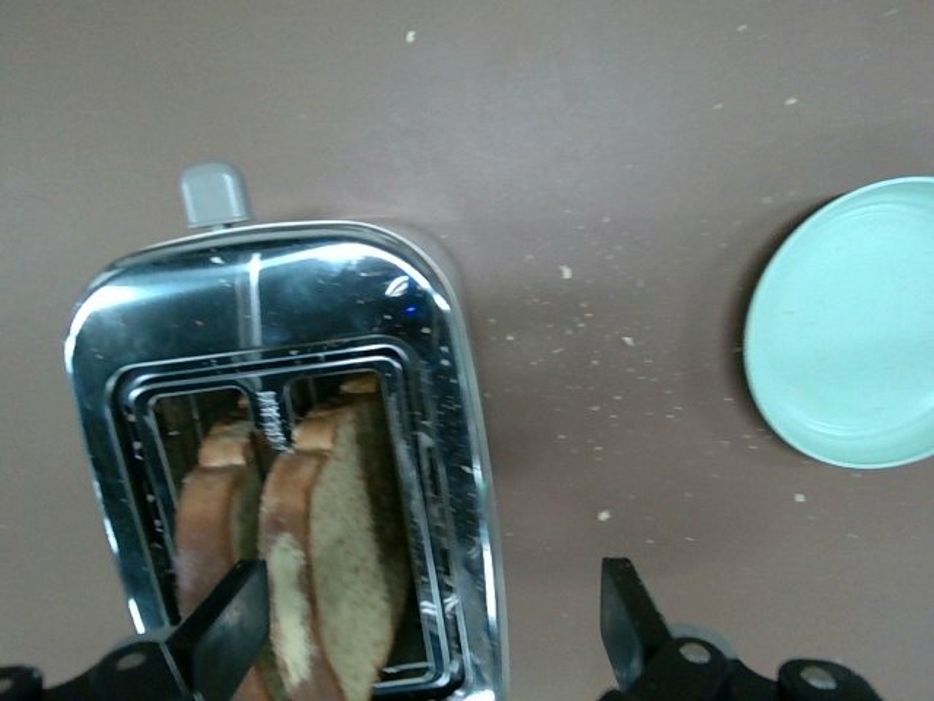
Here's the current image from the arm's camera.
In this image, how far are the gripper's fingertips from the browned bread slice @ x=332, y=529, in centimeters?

It measures 5.5 centimeters.

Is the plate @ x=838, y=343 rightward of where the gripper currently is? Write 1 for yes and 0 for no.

1

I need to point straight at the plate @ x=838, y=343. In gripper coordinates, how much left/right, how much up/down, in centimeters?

It's 26.8 centimeters right and 5.1 centimeters up in the gripper's frame.

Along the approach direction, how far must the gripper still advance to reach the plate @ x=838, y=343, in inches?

Approximately 9.3 inches.

